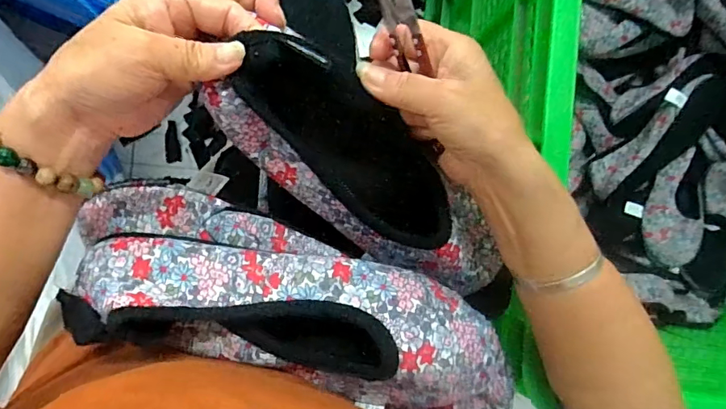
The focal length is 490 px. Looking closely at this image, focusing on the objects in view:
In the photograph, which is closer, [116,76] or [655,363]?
[116,76]

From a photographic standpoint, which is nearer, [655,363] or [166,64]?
[166,64]

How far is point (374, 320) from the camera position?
0.288m

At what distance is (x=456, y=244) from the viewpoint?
339 mm

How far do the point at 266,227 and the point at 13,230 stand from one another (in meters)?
0.143

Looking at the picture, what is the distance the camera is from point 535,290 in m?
0.312

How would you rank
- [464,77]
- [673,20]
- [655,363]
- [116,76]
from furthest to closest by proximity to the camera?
1. [673,20]
2. [655,363]
3. [464,77]
4. [116,76]

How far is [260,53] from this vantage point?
10.43 inches

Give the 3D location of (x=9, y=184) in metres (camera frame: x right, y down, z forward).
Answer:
(-0.187, -0.011, 0.262)

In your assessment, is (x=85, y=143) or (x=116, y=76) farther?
(x=85, y=143)

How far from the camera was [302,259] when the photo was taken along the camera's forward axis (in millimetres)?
300

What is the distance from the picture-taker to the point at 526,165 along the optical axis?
0.274m

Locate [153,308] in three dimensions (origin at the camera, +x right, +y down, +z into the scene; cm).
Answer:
(-11.3, 5.6, 26.8)

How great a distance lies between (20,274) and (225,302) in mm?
118

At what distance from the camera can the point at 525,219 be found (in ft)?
0.948

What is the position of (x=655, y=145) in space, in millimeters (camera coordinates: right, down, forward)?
(510, -103, 840)

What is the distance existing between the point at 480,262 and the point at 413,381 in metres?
0.112

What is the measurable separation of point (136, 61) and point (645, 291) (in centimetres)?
83.4

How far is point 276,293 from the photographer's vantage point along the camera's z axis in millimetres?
285

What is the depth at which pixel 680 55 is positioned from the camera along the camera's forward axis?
35.40 inches

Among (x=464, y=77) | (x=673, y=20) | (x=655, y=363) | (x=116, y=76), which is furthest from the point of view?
(x=673, y=20)

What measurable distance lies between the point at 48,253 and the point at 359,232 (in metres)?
0.189

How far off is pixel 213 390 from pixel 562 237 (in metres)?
0.211
